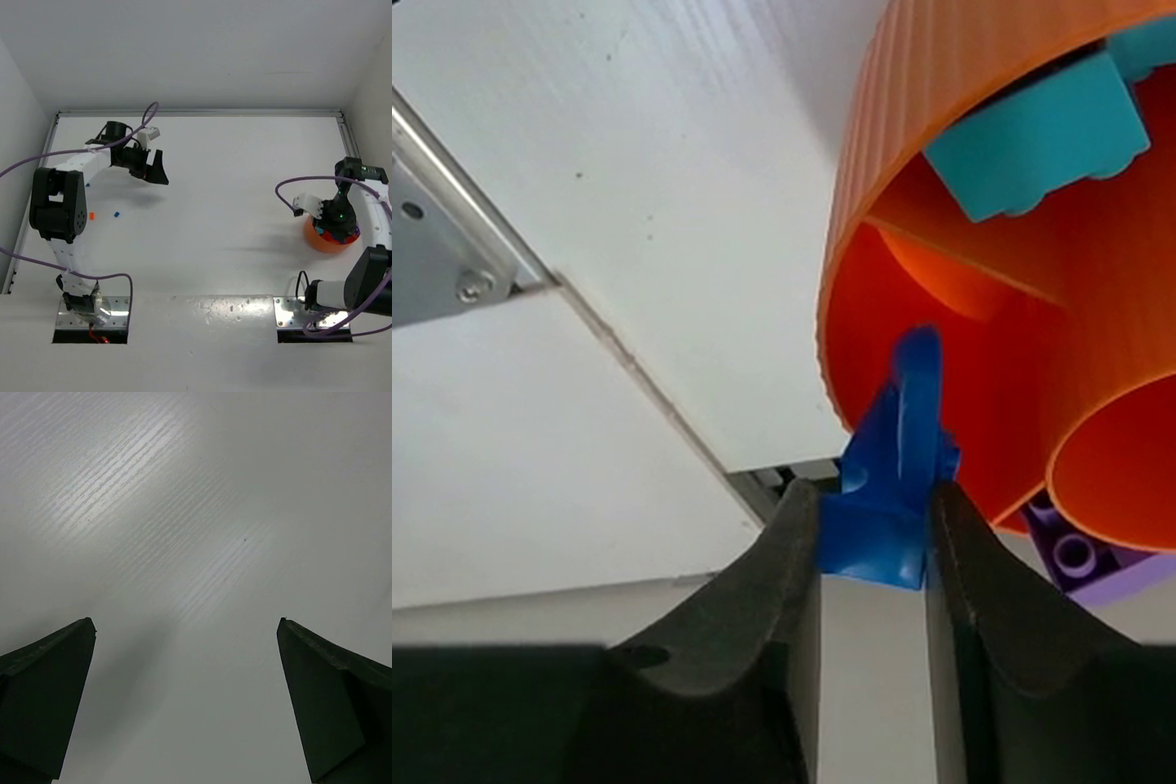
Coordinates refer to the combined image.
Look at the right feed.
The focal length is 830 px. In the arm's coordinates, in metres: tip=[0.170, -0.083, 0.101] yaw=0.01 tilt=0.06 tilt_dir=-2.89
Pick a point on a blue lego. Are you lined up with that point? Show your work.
Blue lego: pixel (893, 460)
Spot straight below the gripper: (875, 496)
Gap right in the picture ≈ 0.003 m
Gap up in the picture ≈ 0.009 m
Picture right, in the arm's axes = (cos(yaw), sin(yaw)) = (cos(0.01), sin(0.01)) = (1.000, 0.010)
Picture up, in the arm's axes = (-sin(yaw), cos(yaw)) = (-0.010, 1.000)
Move = gap right * picture right + gap up * picture up = 0.003 * (1.000, 0.010) + 0.009 * (-0.010, 1.000) = (0.003, 0.009) m
Target = tip + move = (0.170, -0.083) + (0.003, 0.009) = (0.173, -0.074) m
Length of the move = sqrt(0.003^2 + 0.009^2) = 0.009 m
Lined up (within 0.02 m)? 0.009 < 0.02, so yes
